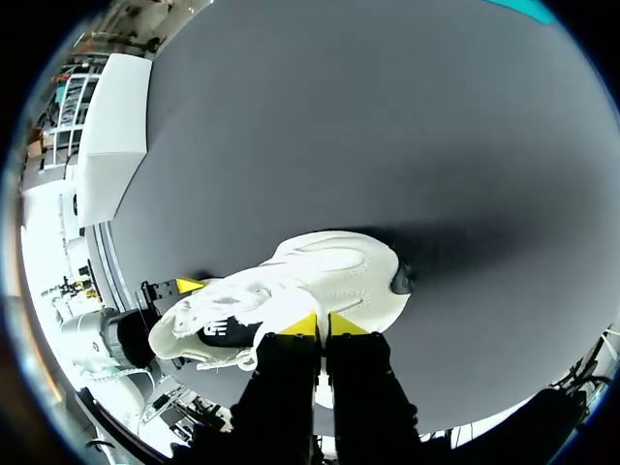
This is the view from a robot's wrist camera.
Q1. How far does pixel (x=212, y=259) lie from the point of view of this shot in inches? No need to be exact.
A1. approx. 9 inches

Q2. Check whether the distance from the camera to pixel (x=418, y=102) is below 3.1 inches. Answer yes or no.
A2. no

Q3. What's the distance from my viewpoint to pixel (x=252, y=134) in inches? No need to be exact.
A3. approx. 7 inches

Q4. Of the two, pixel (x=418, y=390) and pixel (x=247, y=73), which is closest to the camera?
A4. pixel (x=247, y=73)

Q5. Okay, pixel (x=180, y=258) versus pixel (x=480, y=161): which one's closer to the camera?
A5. pixel (x=480, y=161)

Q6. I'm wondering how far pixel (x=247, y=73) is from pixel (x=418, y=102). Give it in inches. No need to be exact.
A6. approx. 7 inches

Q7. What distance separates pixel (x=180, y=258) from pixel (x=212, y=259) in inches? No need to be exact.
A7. approx. 3 inches

